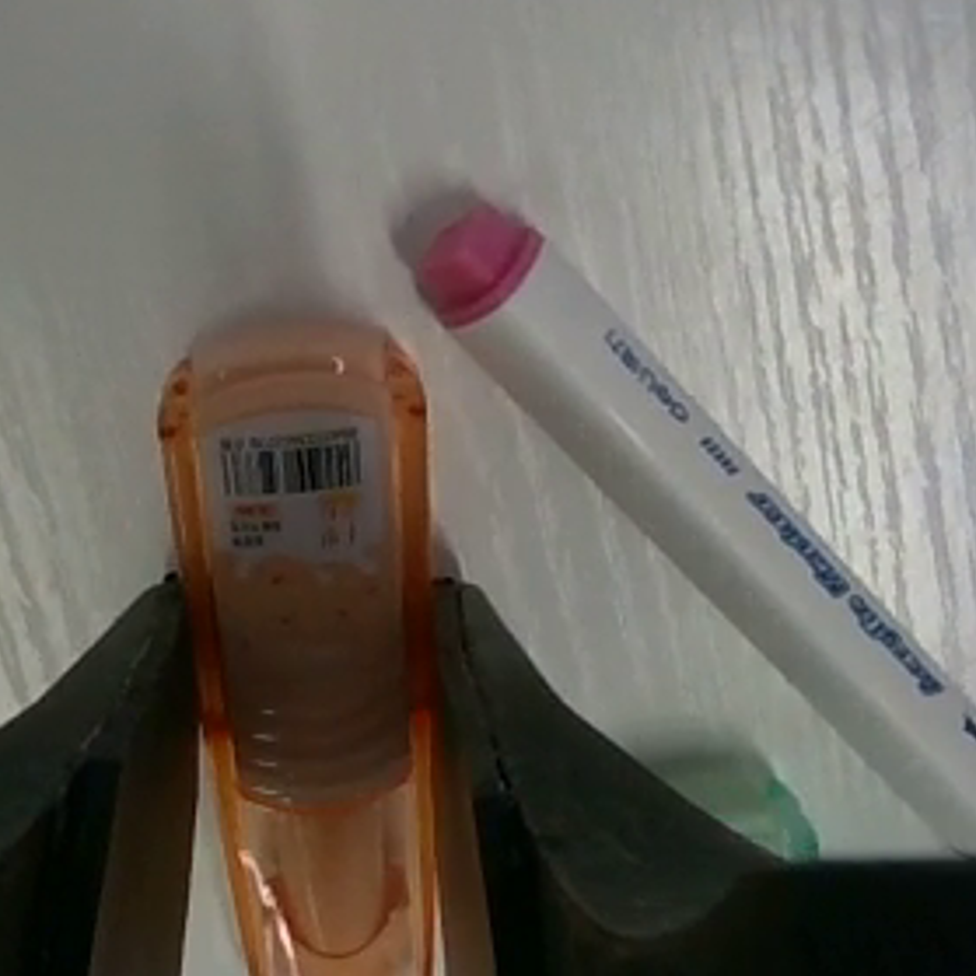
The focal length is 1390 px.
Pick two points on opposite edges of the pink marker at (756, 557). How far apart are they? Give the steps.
Physical span ≈ 1.3 cm
Edges: (712, 600), (801, 515)
Apparent span = √((801 - 712)² + (600 - 515)²) = 123 px
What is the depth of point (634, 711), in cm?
15.5
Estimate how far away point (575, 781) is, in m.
0.090
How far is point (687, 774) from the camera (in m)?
0.156
